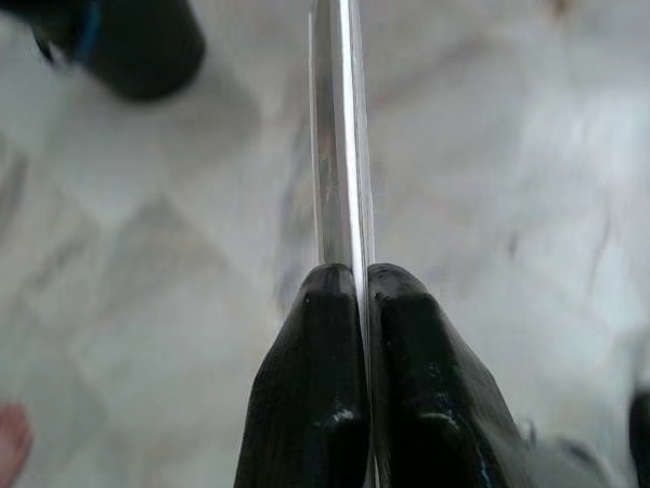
Estimate the camera's range to the spot at pixel (576, 295). Round it. 68 cm.
Which has the larger depth value, the spot at pixel (61, 382) or the spot at pixel (349, 180)? The spot at pixel (61, 382).
Estimate the camera's range to the spot at pixel (469, 8). Round it. 90 cm.
how about the spot at pixel (536, 347), is it farther than 40 cm from the camera
Return a boolean. True
In this picture, how far from the camera is the spot at pixel (251, 99)? Round it. 91 cm.
How far back from the lens is the spot at pixel (190, 285)? Round it. 83 cm.
